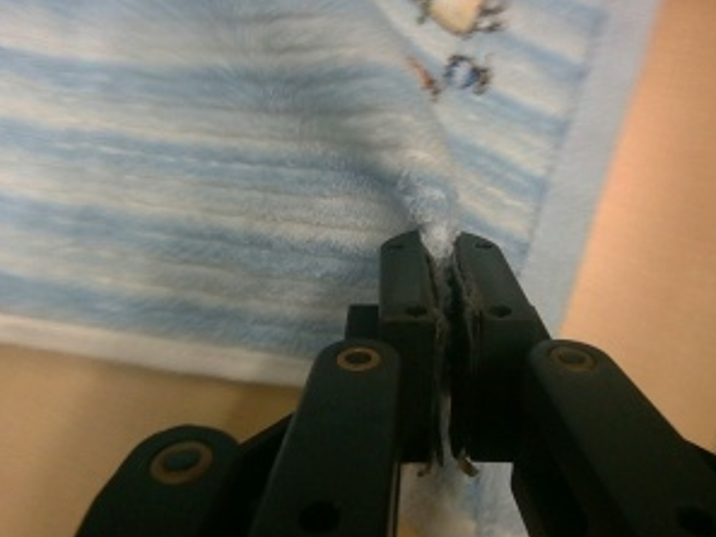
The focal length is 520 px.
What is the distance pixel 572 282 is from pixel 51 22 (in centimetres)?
14.9

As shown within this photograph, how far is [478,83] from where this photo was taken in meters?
0.139

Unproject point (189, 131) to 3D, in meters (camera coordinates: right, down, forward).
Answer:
(-0.040, -0.033, 0.126)

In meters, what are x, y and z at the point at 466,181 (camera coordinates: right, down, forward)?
(0.027, -0.021, 0.127)

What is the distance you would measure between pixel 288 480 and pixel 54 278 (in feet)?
0.289

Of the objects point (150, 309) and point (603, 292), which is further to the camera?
point (603, 292)

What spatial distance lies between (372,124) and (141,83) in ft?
0.194

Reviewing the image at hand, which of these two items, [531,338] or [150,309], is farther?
[150,309]

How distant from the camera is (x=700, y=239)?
14.4 cm

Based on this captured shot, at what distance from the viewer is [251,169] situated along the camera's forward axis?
122 millimetres

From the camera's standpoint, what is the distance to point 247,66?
0.128 m

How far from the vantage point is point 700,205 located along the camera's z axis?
145 millimetres

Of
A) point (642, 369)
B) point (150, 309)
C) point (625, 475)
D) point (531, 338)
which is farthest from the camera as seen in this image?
point (642, 369)

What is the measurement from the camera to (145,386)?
0.140 m

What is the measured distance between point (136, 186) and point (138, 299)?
2.7cm

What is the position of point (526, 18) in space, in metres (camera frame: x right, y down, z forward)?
(0.051, -0.075, 0.152)

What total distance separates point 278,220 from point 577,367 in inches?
2.86

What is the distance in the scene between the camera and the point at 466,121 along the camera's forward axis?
129 millimetres

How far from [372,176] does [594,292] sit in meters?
0.072

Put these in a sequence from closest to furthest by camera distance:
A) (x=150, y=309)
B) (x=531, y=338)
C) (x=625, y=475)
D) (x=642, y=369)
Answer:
(x=625, y=475) < (x=531, y=338) < (x=150, y=309) < (x=642, y=369)

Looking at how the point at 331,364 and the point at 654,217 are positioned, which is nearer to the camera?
the point at 331,364

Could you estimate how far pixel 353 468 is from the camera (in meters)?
0.055

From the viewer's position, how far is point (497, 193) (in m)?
0.129
